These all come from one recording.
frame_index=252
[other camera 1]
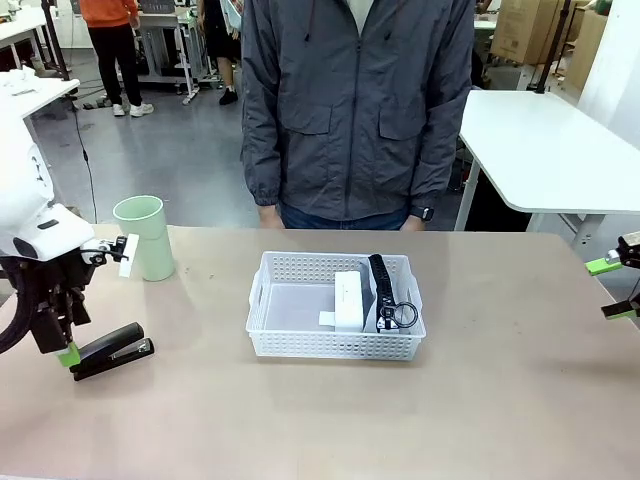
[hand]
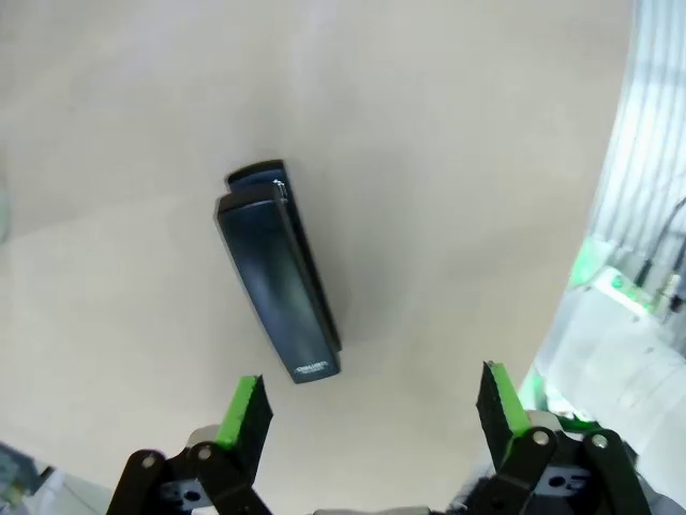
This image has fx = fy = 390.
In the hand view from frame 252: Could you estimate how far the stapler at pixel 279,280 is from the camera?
17.0 cm
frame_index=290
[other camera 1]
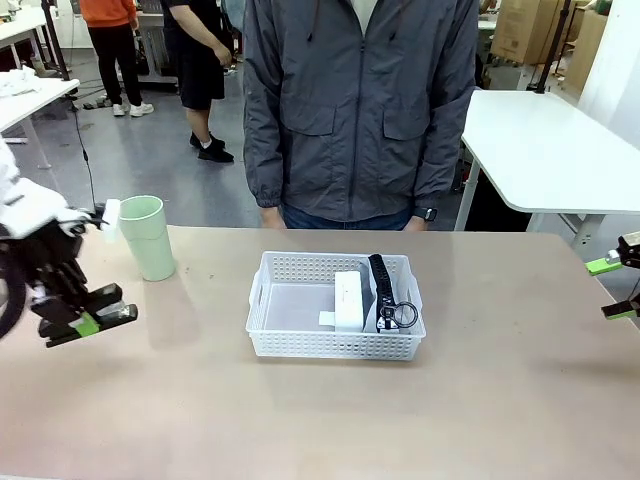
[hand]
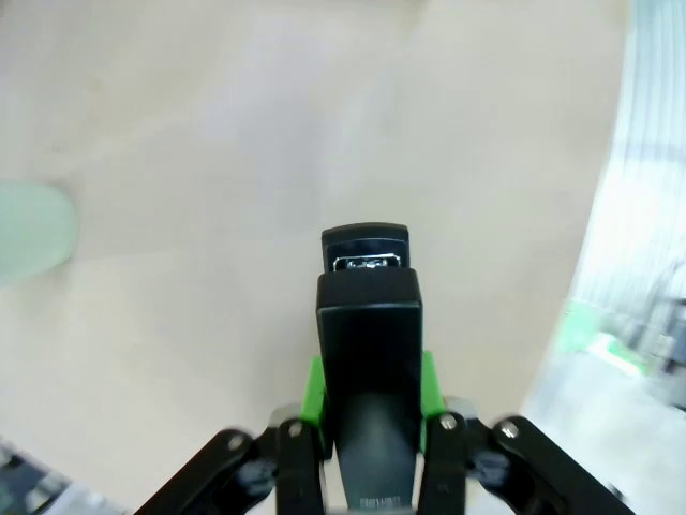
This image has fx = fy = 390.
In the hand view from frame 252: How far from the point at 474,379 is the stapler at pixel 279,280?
17.4 cm
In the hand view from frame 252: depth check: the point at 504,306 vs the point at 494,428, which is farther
the point at 504,306
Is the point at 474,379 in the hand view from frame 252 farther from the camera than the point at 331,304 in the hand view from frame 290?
yes
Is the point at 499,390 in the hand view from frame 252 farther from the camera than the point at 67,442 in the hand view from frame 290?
no
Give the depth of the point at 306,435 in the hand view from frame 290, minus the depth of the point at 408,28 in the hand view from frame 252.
-8.3 cm
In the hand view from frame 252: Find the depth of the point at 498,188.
21.8 cm
